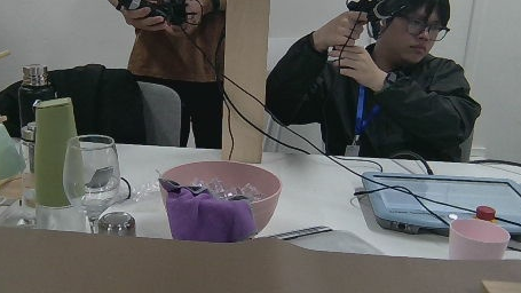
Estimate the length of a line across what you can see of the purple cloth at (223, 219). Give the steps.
Actual size ≈ 12.9 cm
Endpoints: (167, 209), (256, 226)
Size in pixels = sqrt((256 - 167)^2 + (226 - 209)^2) = 91 px
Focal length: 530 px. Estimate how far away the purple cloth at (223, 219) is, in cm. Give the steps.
Distance from the camera = focal length * actual size / size in pixels = 530 * 12.9 / 91 = 75.1 cm
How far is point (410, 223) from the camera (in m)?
0.89
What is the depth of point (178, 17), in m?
1.41
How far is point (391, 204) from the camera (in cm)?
95.9
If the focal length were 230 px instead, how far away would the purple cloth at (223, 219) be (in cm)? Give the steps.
Distance from the camera = focal length * actual size / size in pixels = 230 * 12.9 / 91 = 32.6 cm
